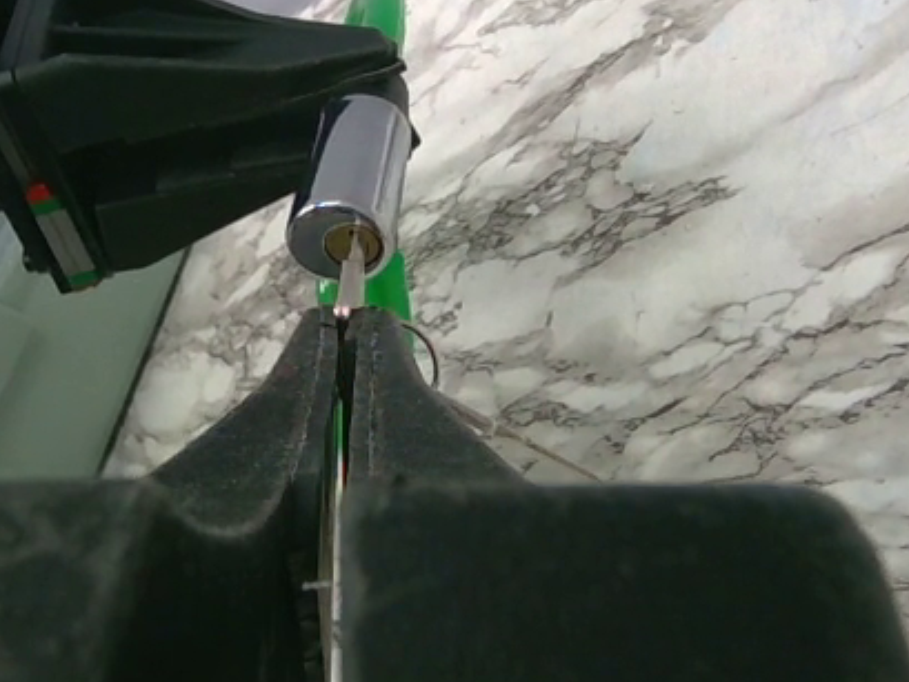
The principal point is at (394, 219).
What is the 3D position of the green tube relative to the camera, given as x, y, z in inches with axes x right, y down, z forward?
(-0.2, -2.4, 9.8)
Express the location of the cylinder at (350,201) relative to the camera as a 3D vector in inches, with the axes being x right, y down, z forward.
(-0.3, -0.1, 6.6)
